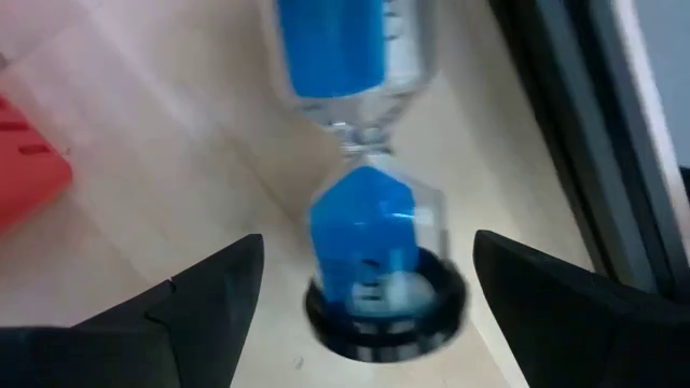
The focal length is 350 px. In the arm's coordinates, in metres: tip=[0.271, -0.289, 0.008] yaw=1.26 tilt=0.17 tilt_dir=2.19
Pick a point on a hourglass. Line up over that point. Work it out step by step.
Hourglass: at (364, 243)
Where the gripper would land: (377, 250)
Offset right in the image ~ -0.008 m
Offset up in the image ~ 0.012 m
Image right, in the arm's axes = (cos(yaw), sin(yaw)) = (cos(1.26), sin(1.26)) = (0.306, 0.952)
Image up, in the arm's axes = (-sin(yaw), cos(yaw)) = (-0.952, 0.306)
Move = offset right * image right + offset up * image up = -0.008 * (0.306, 0.952) + 0.012 * (-0.952, 0.306) = (-0.014, -0.004) m
Target = tip + move = (0.271, -0.289) + (-0.014, -0.004) = (0.257, -0.293) m
Distance to move = sqrt((-0.014)**2 + (-0.004)**2) = 0.015 m
Already lined up (within 0.02 m)? 0.015 < 0.02, so yes
